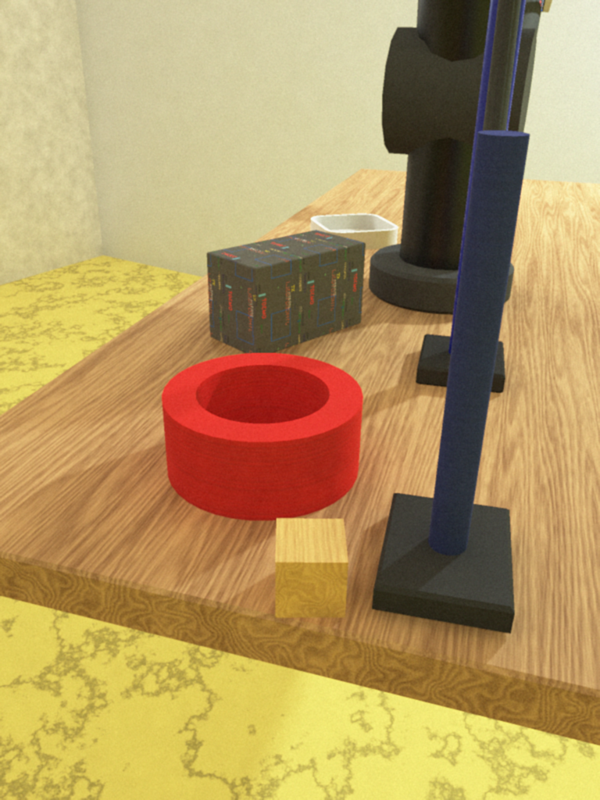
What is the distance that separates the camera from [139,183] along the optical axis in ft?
12.515

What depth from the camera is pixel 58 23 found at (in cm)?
354.1

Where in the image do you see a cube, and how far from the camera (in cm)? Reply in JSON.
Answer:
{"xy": [311, 568], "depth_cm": 29.9}

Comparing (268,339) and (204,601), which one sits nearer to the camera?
(204,601)

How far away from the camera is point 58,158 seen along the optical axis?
373.8 cm

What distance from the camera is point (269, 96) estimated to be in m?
3.201

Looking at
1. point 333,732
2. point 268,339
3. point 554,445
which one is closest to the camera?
point 554,445

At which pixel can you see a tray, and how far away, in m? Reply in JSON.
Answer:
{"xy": [358, 224], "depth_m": 0.954}

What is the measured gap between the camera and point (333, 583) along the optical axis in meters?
0.303

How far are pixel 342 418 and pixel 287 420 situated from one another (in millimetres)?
82

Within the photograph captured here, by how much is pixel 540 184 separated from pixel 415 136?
77.4cm

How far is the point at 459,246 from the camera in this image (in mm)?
663

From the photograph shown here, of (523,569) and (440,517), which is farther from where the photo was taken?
(523,569)

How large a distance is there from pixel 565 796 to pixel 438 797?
0.216 meters

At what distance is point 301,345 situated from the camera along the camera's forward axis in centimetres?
59.1

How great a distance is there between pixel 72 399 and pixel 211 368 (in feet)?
0.412

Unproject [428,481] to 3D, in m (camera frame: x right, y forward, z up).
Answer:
(0.074, 0.410, -0.047)

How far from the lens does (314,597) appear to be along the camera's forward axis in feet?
1.004

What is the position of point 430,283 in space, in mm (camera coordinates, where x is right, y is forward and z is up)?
(120, 652, 107)
